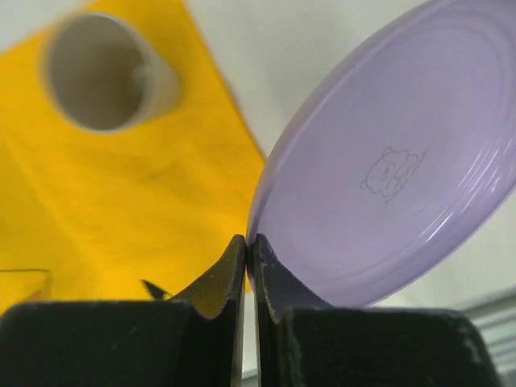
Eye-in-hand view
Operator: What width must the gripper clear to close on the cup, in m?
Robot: Roughly 0.093 meters
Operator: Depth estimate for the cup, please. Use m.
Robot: Roughly 0.313 meters
